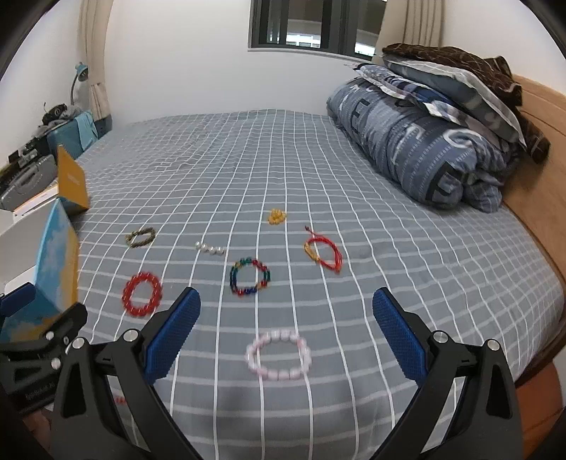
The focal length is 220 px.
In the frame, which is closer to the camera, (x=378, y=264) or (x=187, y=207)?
(x=378, y=264)

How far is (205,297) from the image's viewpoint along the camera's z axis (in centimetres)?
27.3

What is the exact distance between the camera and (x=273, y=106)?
106.7 cm

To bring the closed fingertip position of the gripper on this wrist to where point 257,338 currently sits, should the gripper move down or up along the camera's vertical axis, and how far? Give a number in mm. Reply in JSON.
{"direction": "down", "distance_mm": 93}

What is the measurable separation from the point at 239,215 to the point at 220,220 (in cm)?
4.0

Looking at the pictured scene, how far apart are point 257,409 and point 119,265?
12.34 inches

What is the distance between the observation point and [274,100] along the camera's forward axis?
1.046 m

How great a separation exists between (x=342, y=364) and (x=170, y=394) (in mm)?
199

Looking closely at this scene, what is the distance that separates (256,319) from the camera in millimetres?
257

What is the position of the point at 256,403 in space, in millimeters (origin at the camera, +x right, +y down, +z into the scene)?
(-33, 177, 169)

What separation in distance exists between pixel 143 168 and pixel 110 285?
532 mm

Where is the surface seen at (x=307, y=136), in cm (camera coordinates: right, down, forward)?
(8.2, -41.2, 88.9)

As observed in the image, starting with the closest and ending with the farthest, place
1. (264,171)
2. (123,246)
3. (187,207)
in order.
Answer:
(123,246) → (187,207) → (264,171)

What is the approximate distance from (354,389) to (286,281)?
0.176 meters

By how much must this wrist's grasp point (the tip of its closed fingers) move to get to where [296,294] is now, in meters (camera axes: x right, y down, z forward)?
(0.010, 0.052, 0.163)

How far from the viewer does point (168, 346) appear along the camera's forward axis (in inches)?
2.72

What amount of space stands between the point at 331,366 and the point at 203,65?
1346 mm

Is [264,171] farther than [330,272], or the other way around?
[264,171]

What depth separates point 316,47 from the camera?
39.09 inches

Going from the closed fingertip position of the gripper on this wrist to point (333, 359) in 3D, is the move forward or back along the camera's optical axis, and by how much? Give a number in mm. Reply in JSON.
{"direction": "forward", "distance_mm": 88}

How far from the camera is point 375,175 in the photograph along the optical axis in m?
0.677

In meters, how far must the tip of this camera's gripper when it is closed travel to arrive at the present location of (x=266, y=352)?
0.144

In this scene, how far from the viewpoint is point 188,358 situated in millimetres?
202

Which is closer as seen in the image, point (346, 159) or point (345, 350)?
point (345, 350)

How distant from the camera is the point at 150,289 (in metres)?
0.266

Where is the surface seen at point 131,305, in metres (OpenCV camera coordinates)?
(-0.226, 0.108, 0.237)

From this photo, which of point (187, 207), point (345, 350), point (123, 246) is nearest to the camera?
point (345, 350)
